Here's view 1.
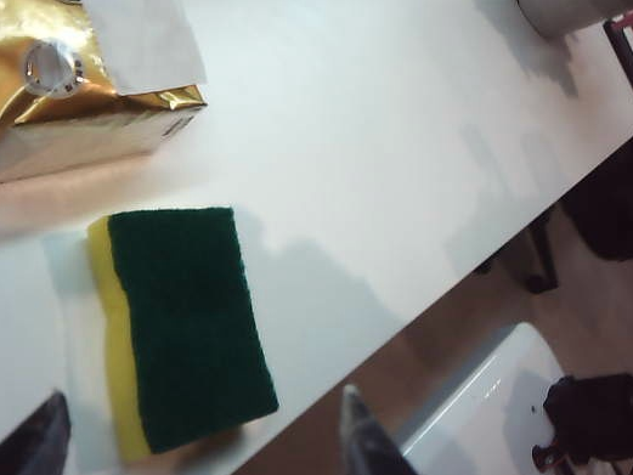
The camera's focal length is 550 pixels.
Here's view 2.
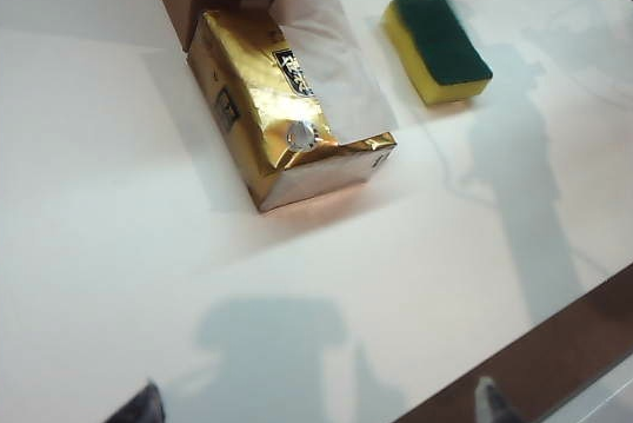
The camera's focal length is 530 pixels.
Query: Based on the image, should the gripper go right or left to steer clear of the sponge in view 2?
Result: left
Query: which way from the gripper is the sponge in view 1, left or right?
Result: left
